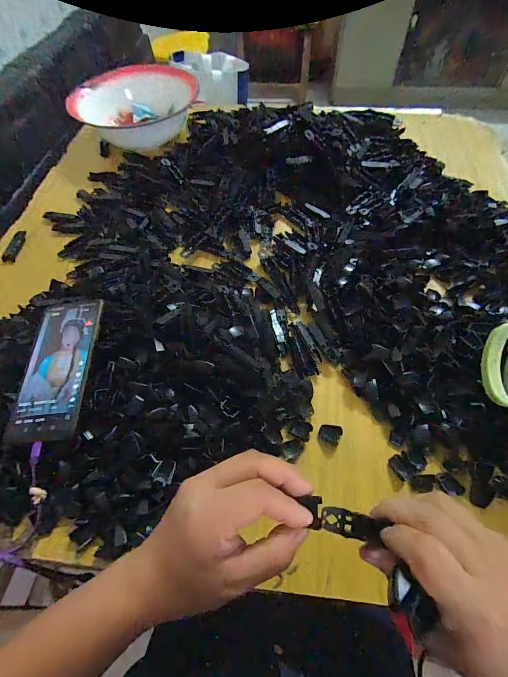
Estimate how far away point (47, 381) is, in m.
0.348
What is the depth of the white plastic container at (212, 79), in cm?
136.2
